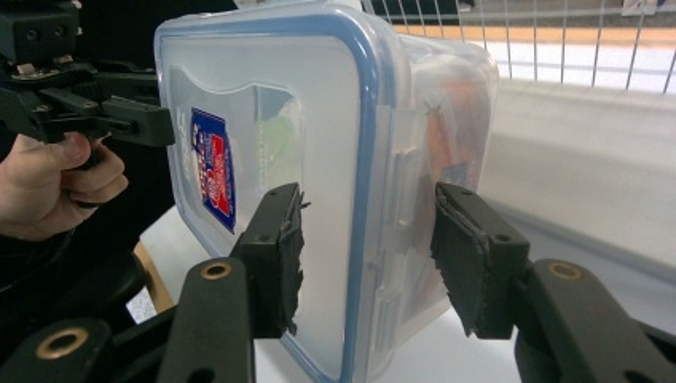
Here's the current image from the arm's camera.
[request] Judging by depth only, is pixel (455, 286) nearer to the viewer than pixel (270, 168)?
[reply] Yes
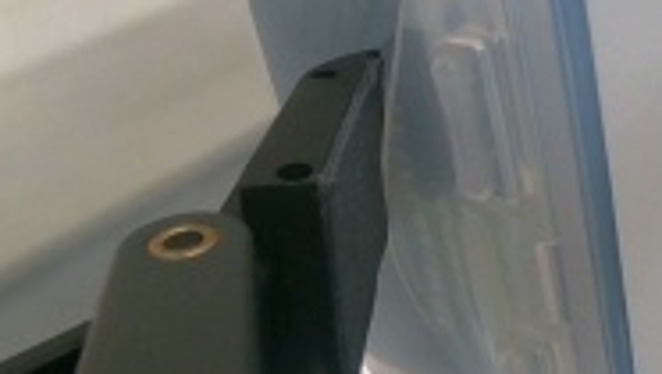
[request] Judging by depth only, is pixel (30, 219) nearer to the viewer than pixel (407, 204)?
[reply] No
